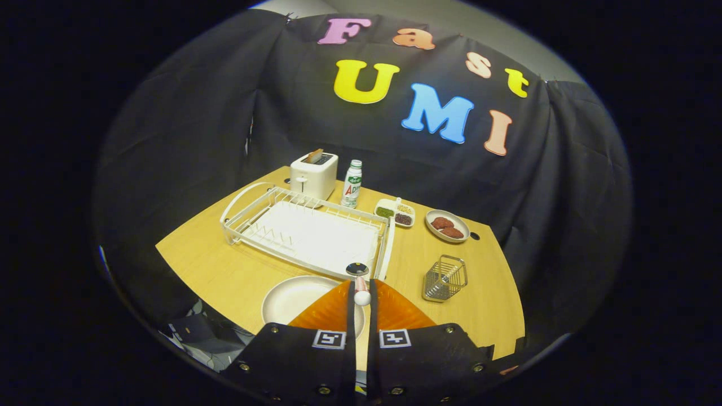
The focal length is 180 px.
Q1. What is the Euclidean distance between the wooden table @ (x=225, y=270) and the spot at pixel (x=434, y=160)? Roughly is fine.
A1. 41 in

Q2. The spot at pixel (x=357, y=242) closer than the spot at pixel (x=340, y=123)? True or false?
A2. true

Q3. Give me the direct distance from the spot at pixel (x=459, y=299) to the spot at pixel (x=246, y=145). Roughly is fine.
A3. 54 in

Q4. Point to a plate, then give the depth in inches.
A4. (x=293, y=298), 12 in

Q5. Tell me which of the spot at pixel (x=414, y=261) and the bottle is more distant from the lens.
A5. the bottle

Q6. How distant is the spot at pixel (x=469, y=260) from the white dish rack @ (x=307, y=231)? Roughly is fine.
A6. 21 in

